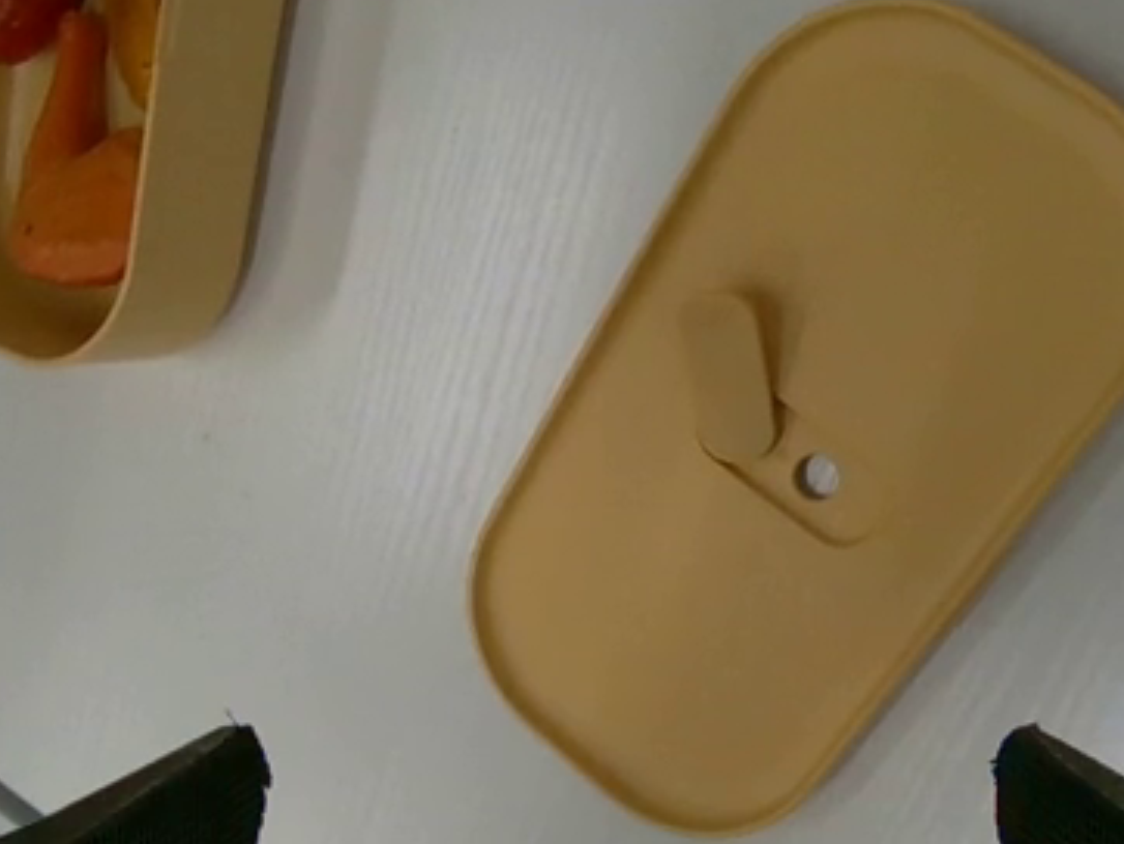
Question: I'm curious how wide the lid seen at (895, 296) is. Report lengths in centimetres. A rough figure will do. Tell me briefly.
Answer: The lid seen at (895, 296) has a width of 10 cm.

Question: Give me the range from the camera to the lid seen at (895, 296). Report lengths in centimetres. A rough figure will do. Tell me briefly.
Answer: The range from the camera to the lid seen at (895, 296) is 25 cm.

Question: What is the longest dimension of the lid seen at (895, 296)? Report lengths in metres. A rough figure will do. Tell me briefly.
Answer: The real-world length of the lid seen at (895, 296) comes to approximately 0.19 m.

